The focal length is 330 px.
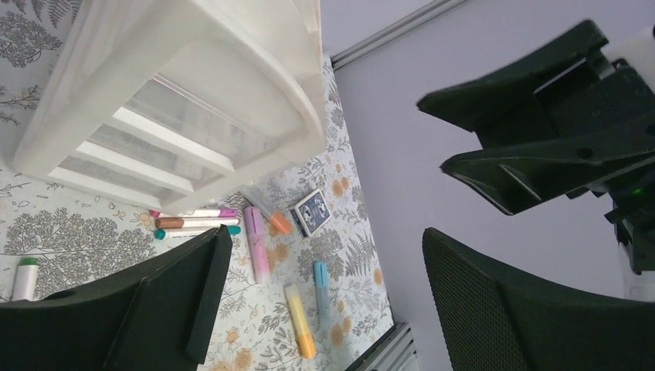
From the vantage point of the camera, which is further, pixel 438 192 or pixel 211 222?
pixel 438 192

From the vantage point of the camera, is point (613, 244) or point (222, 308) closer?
point (222, 308)

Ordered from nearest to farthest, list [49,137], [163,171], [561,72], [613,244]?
[561,72], [49,137], [163,171], [613,244]

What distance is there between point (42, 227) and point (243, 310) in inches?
10.12

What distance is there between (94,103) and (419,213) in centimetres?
73.9

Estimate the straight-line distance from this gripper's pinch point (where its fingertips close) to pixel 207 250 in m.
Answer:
0.051

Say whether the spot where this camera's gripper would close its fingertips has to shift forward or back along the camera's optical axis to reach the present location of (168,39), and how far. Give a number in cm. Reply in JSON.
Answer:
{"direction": "forward", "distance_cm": 3.4}

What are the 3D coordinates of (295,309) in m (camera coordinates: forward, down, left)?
(0.537, 0.195, 0.054)

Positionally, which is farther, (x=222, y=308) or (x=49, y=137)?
(x=222, y=308)

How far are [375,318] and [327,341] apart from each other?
7.19 inches

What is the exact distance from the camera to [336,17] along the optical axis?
75.9 centimetres

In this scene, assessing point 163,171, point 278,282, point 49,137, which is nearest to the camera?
point 49,137

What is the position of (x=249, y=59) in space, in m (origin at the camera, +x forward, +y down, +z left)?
(0.202, -0.079, 0.048)

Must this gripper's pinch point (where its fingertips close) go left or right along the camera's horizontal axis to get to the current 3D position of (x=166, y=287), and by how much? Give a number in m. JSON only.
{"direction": "left", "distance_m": 0.042}

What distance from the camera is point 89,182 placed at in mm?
330

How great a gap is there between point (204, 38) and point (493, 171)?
0.193m

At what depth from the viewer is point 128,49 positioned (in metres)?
0.188

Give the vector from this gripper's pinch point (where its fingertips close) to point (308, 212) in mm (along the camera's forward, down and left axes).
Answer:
(466, 24, 36)

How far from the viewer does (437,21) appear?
0.789m

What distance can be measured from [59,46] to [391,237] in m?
0.754

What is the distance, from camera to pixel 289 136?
27.8 cm

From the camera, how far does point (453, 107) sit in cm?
24.0

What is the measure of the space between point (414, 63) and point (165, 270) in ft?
2.779

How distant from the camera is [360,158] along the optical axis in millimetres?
917

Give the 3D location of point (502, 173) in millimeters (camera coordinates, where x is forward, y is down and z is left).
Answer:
(216, -10, -113)

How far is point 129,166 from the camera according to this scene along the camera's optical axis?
303 millimetres

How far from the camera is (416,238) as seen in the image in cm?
85.2
